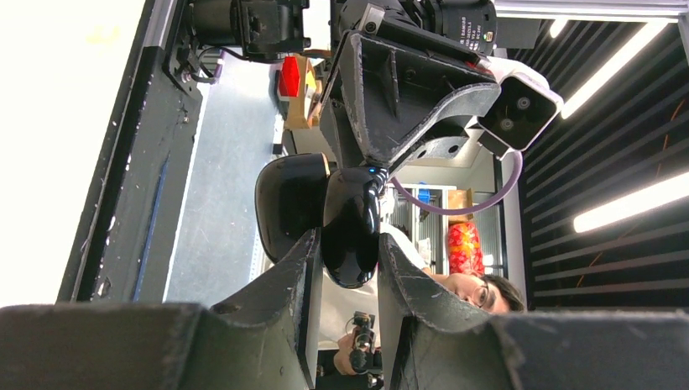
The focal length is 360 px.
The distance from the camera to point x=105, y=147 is 0.345m.
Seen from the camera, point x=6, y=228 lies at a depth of 0.252m.
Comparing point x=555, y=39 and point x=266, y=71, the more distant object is point x=555, y=39.
